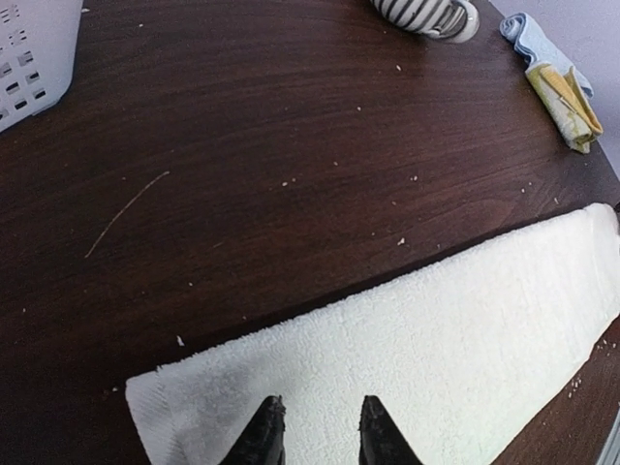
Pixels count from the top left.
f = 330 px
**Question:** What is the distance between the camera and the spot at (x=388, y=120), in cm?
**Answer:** roughly 20.7 centimeters

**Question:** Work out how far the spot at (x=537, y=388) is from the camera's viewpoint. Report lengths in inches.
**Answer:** roughly 6.8 inches

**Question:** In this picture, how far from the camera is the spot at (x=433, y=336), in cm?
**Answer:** roughly 15.8 centimeters

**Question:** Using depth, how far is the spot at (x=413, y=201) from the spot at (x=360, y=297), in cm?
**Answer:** roughly 7.3 centimeters

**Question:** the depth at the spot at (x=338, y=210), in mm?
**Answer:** roughly 166 millimeters

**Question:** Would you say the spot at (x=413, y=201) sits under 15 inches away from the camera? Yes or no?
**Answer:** yes

